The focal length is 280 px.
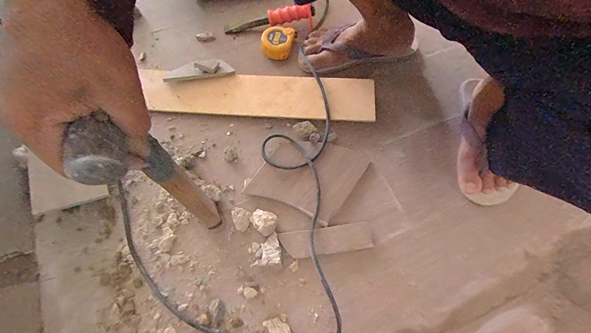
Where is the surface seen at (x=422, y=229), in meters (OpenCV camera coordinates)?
(0.211, 0.104, 0.460)

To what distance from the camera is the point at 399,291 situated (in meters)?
0.421

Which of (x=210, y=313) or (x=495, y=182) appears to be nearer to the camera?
(x=210, y=313)

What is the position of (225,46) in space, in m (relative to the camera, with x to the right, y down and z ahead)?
(-0.148, -0.252, 0.584)

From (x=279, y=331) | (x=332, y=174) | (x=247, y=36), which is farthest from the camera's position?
(x=247, y=36)

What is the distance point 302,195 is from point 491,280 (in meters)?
0.316

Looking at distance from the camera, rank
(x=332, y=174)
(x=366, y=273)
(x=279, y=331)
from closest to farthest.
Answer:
(x=279, y=331) < (x=366, y=273) < (x=332, y=174)

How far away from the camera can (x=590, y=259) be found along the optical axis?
0.433 meters

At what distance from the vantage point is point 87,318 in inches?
15.74

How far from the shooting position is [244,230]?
442 mm

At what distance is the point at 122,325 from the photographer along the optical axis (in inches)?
15.50

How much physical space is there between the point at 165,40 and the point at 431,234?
26.17 inches

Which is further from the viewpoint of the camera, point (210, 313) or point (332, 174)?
point (332, 174)

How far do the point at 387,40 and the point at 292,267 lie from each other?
46.2cm

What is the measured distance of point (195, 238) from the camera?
0.444m

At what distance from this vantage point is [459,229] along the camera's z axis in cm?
46.3

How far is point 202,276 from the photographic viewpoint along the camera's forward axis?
421 millimetres

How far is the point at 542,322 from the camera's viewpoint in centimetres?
40.0

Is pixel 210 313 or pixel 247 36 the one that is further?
pixel 247 36

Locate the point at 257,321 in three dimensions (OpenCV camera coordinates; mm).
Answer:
(-54, 221, 399)

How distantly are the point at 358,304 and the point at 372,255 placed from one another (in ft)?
0.241

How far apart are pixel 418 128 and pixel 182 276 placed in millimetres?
485

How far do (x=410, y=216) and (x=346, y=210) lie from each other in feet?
0.367
